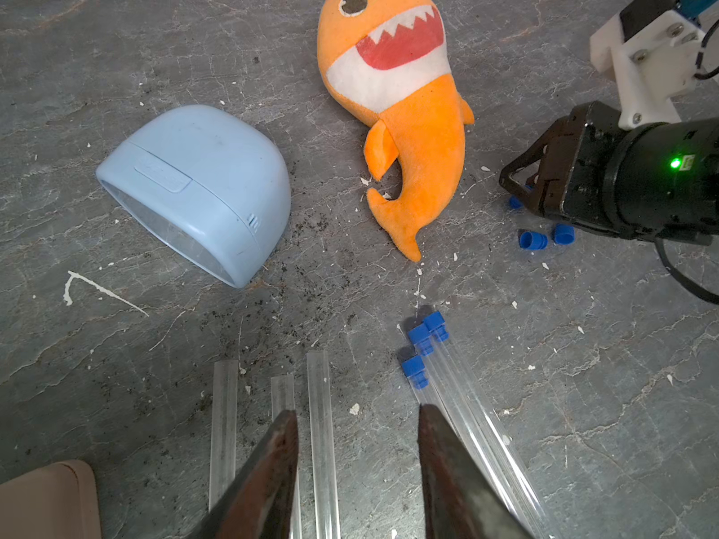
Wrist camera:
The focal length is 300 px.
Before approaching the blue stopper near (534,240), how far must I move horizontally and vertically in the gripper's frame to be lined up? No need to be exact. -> right: 0.16 m, then down: 0.02 m
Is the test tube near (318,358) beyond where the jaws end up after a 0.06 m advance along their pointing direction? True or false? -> true
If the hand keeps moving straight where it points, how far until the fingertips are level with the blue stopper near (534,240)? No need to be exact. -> 0.18 m
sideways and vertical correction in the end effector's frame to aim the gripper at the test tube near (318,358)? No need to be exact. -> left: 0.03 m, then down: 0.07 m
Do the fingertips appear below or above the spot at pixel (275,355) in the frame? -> below
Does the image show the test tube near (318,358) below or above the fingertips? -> above
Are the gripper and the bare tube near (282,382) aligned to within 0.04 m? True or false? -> false
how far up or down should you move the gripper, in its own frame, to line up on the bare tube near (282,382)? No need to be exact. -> down: 0.09 m
